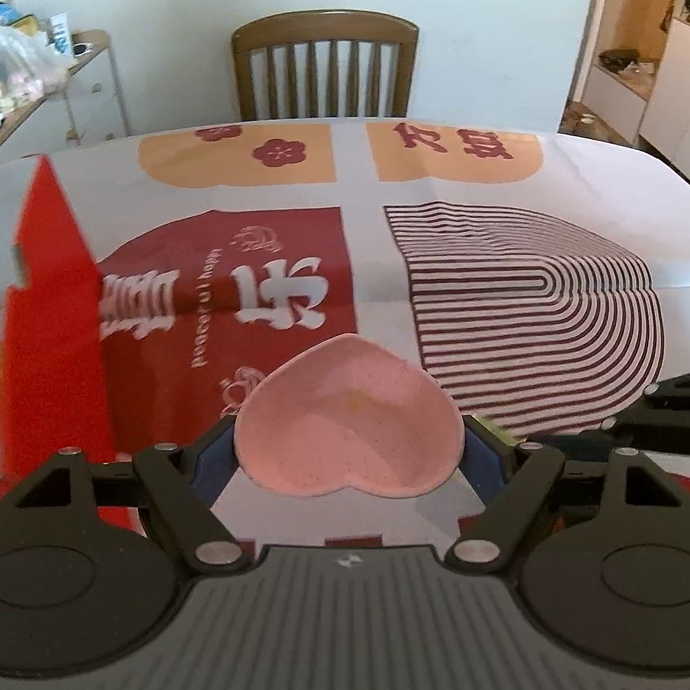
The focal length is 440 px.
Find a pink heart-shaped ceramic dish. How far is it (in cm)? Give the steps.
Pixel: (347, 438)
Edges: (238, 413), (462, 417)
Size in the image = √((462 − 238)² + (417 − 413)²) = 224 px
True size ≈ 7.3 cm
Distance from the camera = focal length × true size ÷ size in the image = 440 × 7.3 ÷ 224 = 14.3 cm
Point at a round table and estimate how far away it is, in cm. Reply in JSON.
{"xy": [676, 203], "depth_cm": 41.1}
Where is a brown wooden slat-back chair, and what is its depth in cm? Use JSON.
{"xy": [325, 65], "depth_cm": 96.7}
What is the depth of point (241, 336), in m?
0.26
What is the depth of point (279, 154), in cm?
41.1
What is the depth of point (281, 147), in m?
0.42
